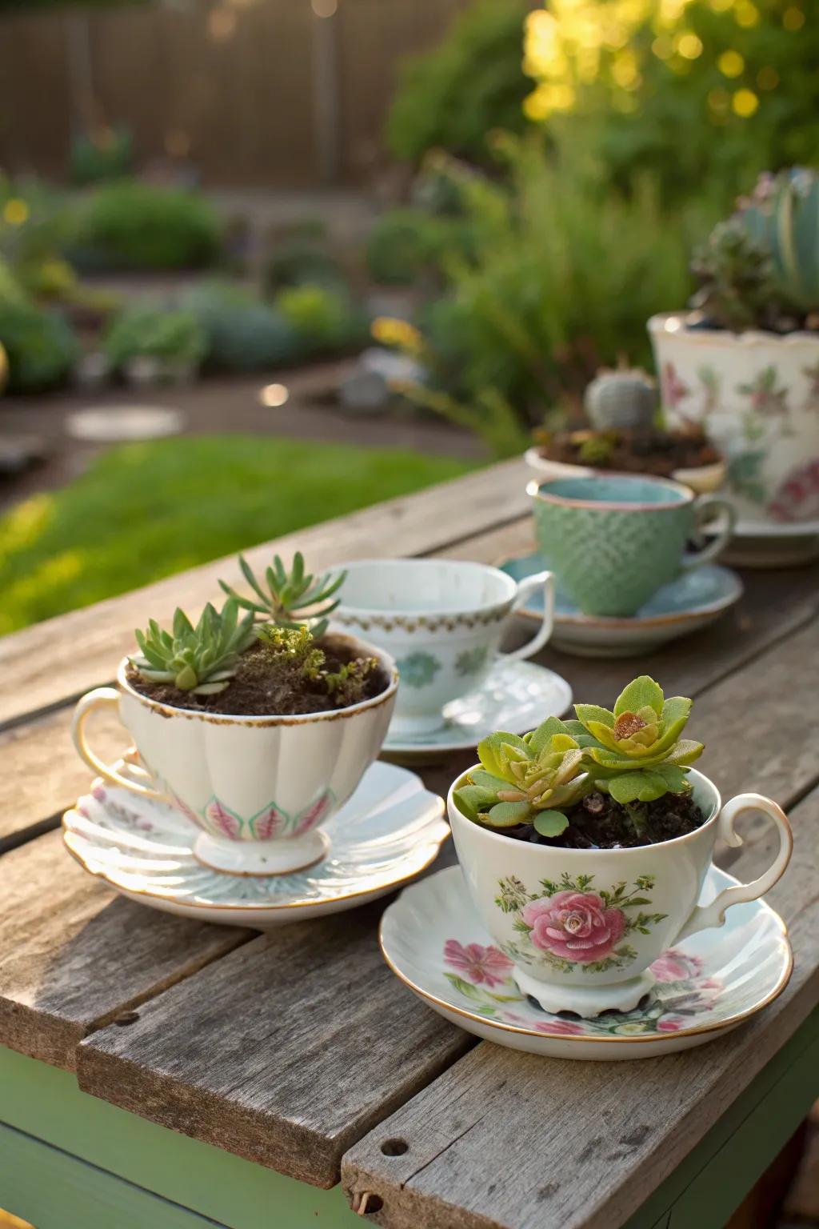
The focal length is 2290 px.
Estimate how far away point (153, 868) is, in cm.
93.9
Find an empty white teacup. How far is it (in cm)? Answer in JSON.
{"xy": [438, 626], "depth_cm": 106.9}
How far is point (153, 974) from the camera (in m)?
0.879
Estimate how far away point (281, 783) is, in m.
0.915
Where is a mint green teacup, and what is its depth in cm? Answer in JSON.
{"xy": [623, 536], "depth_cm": 122.9}
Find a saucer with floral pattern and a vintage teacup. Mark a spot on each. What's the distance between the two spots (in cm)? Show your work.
Saucer with floral pattern: at (516, 1022), depth ≈ 83.1 cm
Vintage teacup: at (602, 902), depth ≈ 81.7 cm
Gap across the image ≈ 5.4 cm
Depth gap = 83.1 − 81.7 = 1.4 cm
Distance = √(gap across the image² + depth gap²) = √(5.4² + 1.4²) = 5.6 cm
